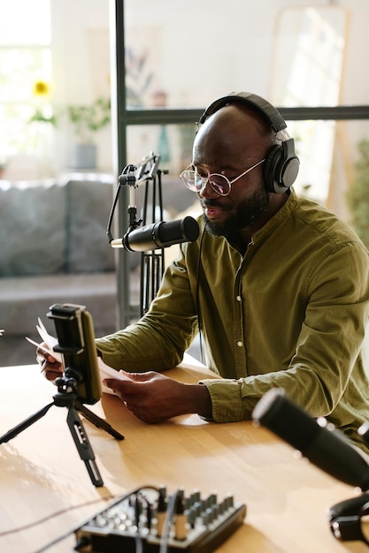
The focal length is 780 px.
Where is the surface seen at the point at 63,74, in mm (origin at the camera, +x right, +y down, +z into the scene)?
(-1061, -1770, 6832)

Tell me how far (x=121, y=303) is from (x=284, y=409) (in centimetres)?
248

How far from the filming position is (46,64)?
22.4ft

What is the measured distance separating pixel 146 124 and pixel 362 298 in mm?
1729

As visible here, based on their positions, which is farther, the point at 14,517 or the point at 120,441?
the point at 120,441

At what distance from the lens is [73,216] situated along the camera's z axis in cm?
515

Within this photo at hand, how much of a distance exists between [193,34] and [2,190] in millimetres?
2347

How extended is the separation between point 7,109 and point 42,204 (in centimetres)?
194

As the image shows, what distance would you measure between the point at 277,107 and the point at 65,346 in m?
2.17

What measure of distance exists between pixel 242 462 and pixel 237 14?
2.40m

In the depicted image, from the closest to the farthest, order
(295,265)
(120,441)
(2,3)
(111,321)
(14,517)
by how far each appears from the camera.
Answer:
(14,517) < (120,441) < (295,265) < (111,321) < (2,3)

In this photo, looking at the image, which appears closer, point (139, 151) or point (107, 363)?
point (107, 363)

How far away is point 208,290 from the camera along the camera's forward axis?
1.88 metres

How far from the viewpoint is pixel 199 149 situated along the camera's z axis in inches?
67.1

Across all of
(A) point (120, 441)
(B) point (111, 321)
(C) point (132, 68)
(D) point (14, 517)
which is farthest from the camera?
(B) point (111, 321)

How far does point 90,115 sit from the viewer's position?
686cm

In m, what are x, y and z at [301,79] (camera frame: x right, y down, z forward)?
(0.49, -0.83, 3.30)

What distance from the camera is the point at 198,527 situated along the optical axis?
95 cm

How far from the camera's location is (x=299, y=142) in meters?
3.29

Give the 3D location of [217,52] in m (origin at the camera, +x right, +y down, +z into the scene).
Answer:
(0.14, -0.93, 3.23)

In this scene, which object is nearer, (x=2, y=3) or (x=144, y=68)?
(x=144, y=68)

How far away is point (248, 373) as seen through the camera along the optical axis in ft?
5.90

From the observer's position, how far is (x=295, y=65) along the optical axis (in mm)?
3338
